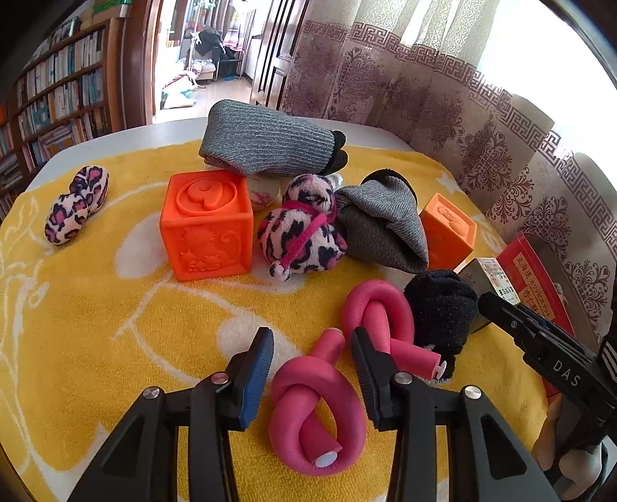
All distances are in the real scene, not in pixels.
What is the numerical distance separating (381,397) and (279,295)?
98 mm

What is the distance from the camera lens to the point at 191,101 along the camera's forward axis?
6.546 ft

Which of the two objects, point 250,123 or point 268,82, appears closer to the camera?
point 250,123

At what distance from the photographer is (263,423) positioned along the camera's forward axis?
0.103 m

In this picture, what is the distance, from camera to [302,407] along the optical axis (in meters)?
0.095

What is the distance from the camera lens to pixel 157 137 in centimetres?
26.4

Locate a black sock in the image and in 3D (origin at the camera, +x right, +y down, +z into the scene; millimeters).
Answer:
(440, 309), at (79, 23, 131)

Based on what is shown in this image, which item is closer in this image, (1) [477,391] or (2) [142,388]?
(1) [477,391]

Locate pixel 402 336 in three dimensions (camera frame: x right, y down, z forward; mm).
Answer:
(56, 40, 137)

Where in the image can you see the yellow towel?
(96, 328)

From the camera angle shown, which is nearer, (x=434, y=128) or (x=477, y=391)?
(x=477, y=391)

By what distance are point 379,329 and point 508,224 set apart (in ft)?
1.147

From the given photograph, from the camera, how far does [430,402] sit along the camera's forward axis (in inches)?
2.43

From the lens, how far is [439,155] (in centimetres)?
40.2

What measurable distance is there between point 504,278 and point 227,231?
22.0 cm

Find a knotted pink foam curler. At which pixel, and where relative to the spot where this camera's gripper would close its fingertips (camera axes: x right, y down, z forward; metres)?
[309, 409], offset (-0.001, 0.029, -0.034)

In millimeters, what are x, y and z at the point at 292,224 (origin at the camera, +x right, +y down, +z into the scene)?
(-11, -28, 136)

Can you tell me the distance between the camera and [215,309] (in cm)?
13.7

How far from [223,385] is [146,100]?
1738mm

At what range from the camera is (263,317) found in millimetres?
142
